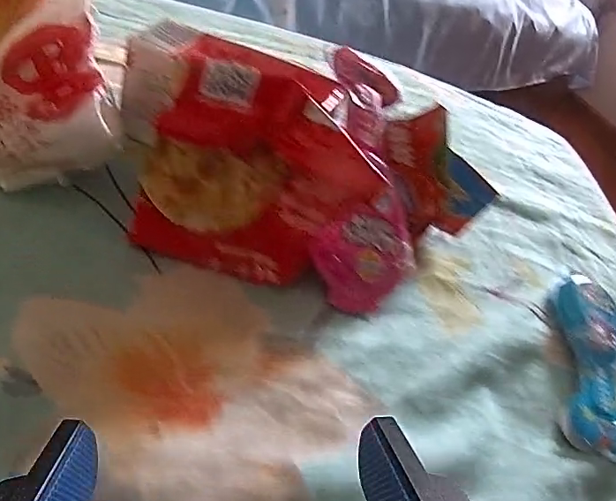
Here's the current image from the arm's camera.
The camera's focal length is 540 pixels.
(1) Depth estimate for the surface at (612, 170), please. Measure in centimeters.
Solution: 204.0 cm
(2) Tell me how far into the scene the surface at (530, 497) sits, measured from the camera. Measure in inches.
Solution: 6.4 in
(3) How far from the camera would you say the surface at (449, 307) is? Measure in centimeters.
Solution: 21.7 cm
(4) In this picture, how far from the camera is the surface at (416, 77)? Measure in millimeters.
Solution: 384 mm
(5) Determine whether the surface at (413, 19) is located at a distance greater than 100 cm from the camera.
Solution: No
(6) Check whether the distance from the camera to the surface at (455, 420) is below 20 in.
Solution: Yes
